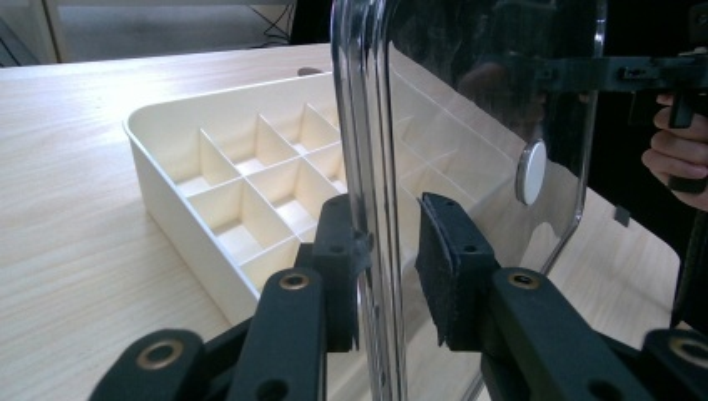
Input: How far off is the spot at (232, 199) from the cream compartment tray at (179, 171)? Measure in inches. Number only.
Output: 2.5
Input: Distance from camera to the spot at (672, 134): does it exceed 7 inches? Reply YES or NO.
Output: YES
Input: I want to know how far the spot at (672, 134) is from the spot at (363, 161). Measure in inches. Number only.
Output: 13.2
